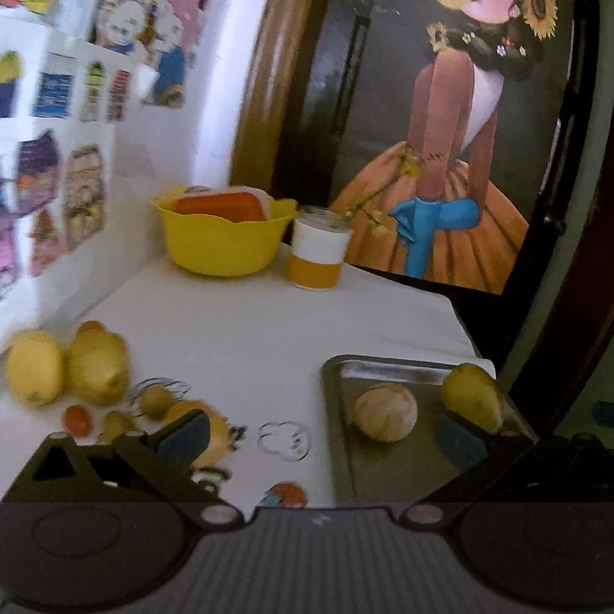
Toward the yellow bowl at pixel (225,241), the yellow mango at pixel (473,399) must move in the image in this vertical direction: up.
Horizontally in the image, the round tan fruit at pixel (385,411) is, relative to the yellow bowl at pixel (225,241), to the right.
In the image, the yellow mango at pixel (473,399) is, relative to the metal tray at pixel (343,425), on the right.
Carrying the yellow mango at pixel (473,399) to the white-and-orange cup at pixel (319,255) means a horizontal move to the left in the frame.
